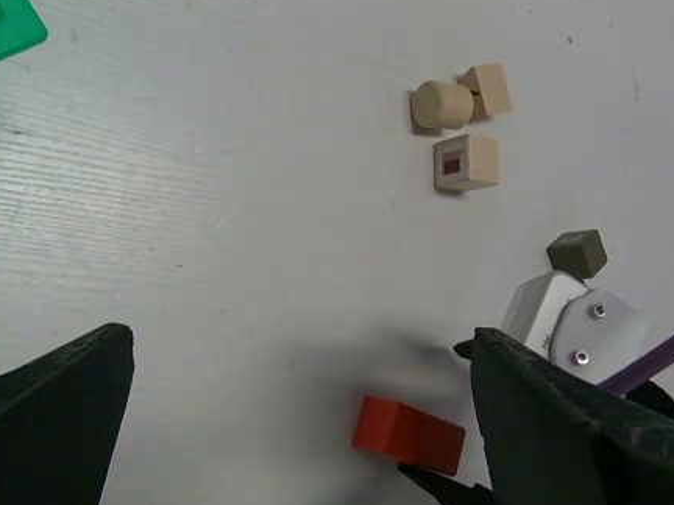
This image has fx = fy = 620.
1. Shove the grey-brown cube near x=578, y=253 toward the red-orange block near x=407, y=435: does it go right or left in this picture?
left
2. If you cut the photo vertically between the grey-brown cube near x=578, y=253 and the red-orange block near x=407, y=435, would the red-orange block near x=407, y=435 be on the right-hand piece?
no
